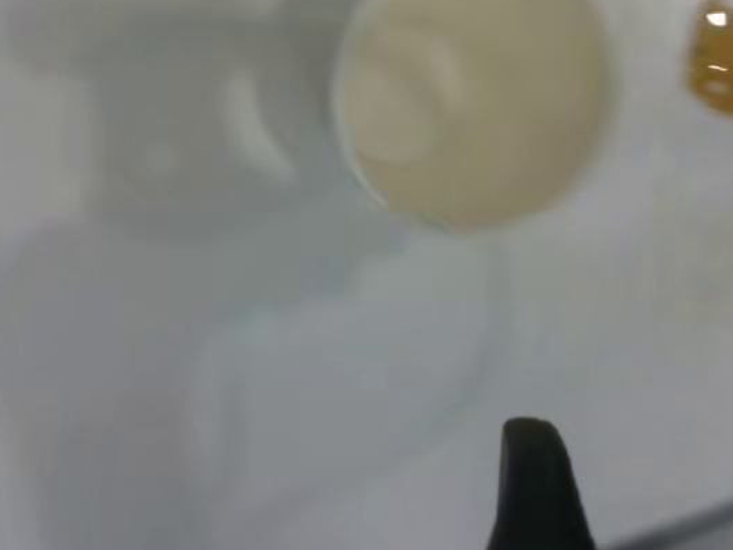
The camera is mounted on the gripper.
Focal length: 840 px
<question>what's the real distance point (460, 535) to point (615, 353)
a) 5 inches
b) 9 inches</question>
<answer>a) 5 inches</answer>
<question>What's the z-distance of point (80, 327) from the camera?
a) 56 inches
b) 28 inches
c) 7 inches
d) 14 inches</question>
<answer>d) 14 inches</answer>
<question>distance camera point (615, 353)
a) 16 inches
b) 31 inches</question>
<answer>a) 16 inches</answer>
